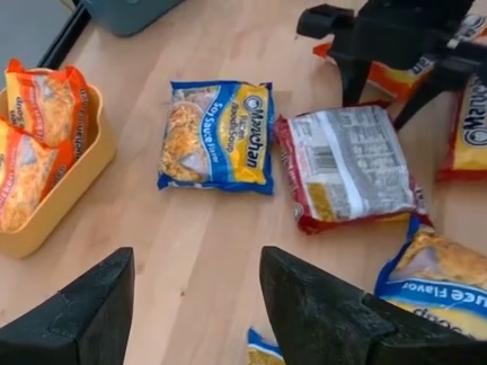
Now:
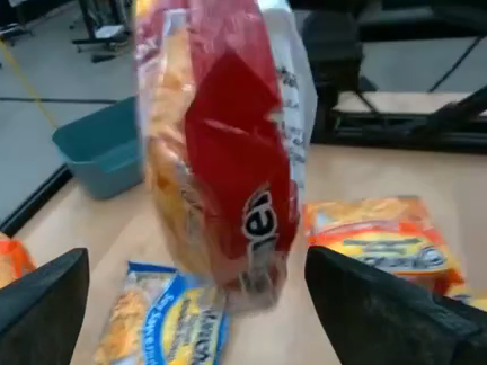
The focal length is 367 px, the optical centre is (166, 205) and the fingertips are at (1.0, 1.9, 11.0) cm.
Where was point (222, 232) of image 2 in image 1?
out of view
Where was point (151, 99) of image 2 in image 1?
out of view
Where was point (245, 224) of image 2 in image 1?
out of view
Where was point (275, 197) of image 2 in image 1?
out of view
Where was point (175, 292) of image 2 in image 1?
[223, 100]
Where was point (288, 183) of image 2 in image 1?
out of view
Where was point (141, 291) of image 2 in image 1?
[191, 104]
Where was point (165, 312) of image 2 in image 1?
[217, 117]
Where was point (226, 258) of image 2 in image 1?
out of view
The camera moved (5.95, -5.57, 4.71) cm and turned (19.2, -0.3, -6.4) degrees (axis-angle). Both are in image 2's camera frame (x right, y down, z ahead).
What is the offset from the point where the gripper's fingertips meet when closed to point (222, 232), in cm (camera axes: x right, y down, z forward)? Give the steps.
Match in image 1: out of view, so can't triangulate
Depth ≈ 9.5 cm
Right of the camera = (x − centre x) × depth ÷ focal length = (222 − 166) × 9.5 ÷ 367 = 1.4 cm
Down from the camera = (y − centre y) × depth ÷ focal length = (232 − 205) × 9.5 ÷ 367 = 0.7 cm
From the fingertips = (right, down, depth) − fingertips = (1.4, 0.7, 9.5) − (1.0, 1.9, 11.0) = (0.4, -1.2, -1.5) cm
Between the fingers? maybe
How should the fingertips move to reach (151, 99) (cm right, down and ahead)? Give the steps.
Match in image 1: out of view, so can't triangulate
Depth ≈ 9.3 cm
Right of the camera = (x − centre x) × depth ÷ focal length = (151 − 166) × 9.3 ÷ 367 = -0.4 cm
Down from the camera = (y − centre y) × depth ÷ focal length = (99 − 205) × 9.3 ÷ 367 = -2.7 cm
From the fingertips = (right, down, depth) − fingertips = (-0.4, -2.7, 9.3) − (1.0, 1.9, 11.0) = (-1.4, -4.6, -1.7) cm
Between the fingers? no
